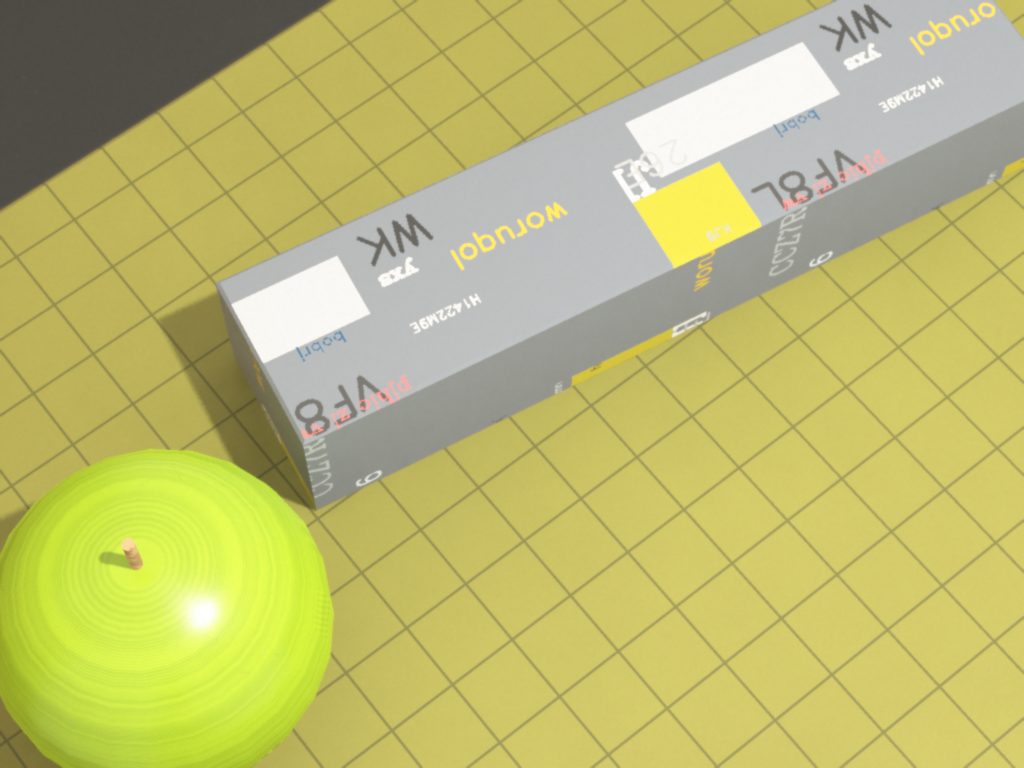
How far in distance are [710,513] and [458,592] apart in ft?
0.194

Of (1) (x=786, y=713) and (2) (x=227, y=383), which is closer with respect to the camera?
(1) (x=786, y=713)

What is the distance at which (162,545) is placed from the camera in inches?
15.78

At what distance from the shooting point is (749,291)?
491mm

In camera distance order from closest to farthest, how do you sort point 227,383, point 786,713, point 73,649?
1. point 73,649
2. point 786,713
3. point 227,383

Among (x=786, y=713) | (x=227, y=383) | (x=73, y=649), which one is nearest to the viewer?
(x=73, y=649)

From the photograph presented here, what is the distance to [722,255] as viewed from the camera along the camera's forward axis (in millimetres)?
466

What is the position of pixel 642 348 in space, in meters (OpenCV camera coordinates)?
(0.030, -0.008, 0.487)

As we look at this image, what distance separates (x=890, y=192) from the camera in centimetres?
48.3

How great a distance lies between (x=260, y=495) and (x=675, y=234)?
4.33 inches

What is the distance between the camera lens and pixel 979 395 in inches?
19.12

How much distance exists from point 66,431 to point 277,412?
0.056 m

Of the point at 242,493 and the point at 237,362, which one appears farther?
the point at 237,362

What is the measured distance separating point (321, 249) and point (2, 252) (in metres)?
0.089

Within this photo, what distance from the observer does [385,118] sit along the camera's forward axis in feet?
1.699

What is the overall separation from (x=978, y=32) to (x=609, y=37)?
93 millimetres

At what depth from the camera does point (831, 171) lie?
1.537ft

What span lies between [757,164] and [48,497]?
170 millimetres

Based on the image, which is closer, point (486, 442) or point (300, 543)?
point (300, 543)

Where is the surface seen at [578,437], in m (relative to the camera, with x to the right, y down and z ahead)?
(0.015, 0.012, 0.481)

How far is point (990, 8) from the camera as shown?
1.600 feet

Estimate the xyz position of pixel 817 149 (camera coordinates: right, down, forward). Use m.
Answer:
(0.068, -0.052, 0.471)

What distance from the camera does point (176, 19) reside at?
148.1 cm
